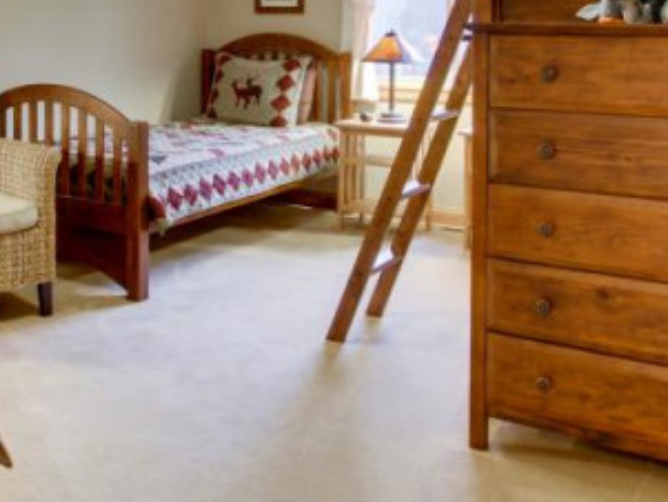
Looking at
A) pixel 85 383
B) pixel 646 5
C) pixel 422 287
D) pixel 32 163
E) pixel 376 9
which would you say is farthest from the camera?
pixel 376 9

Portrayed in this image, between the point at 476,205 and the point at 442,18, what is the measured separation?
3400 mm

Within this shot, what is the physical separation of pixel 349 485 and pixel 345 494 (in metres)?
0.05

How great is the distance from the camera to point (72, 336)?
3605 mm

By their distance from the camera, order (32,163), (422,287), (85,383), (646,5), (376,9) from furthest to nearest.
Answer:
(376,9), (422,287), (32,163), (85,383), (646,5)

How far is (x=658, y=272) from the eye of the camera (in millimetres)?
2487

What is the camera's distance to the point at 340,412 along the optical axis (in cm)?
304

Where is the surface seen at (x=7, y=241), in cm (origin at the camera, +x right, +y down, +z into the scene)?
(-119, -4, 360)

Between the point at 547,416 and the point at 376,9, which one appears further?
the point at 376,9

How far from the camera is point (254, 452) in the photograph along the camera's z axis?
273 centimetres

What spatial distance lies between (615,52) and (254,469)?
136 cm

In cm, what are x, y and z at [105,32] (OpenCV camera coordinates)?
(-131, -125, 558)

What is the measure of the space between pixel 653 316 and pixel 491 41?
768 mm

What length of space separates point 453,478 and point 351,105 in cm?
373

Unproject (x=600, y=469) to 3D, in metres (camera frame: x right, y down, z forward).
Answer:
(0.66, 0.54, 2.71)

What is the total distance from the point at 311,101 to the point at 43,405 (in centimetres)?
349

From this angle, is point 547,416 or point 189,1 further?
point 189,1

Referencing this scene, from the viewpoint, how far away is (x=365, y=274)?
144 inches

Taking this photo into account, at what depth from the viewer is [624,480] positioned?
2652 mm

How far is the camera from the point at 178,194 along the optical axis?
14.2 ft

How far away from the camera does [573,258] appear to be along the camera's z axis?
2.58 m

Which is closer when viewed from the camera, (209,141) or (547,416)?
(547,416)

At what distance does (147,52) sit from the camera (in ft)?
19.5
